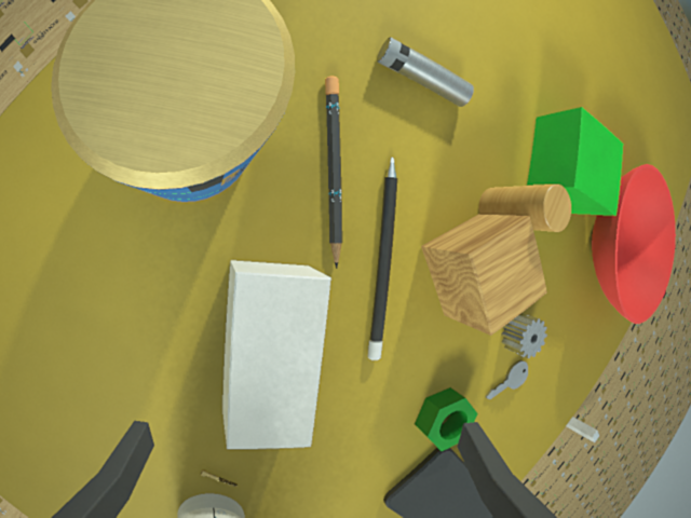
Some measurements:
Let me know the depth of the cube at column 486, row 270. Give it in centimetres. Digits only. -> 20.2
How far do you reckon the spot at column 633, row 297 is from the can at column 173, row 90 in centimetres? Digits only. -> 41.6
between the spot at column 489, row 116 and the cylinder at column 530, row 203 which is further from camera -> spot at column 489, row 116
Depth to the nut at column 437, row 412, please. Give it in centimetres. Digits only. -> 24.5
Please report the distance between the lens and the can at column 173, row 90. Give it in centimetres. Digits only. -> 8.9
At what distance from the camera does the spot at column 96, row 345 appear in centimetres? Digits only. -> 18.3
Not the pixel distance, the real one: how far is the box at column 273, row 354 from the pen at column 383, row 262 in centimetres? Digits only. -> 9.0
Measure the nut at column 437, row 412 to the cylinder at column 530, row 203, straight line. Give it in centimetres. Digits only. -> 14.9
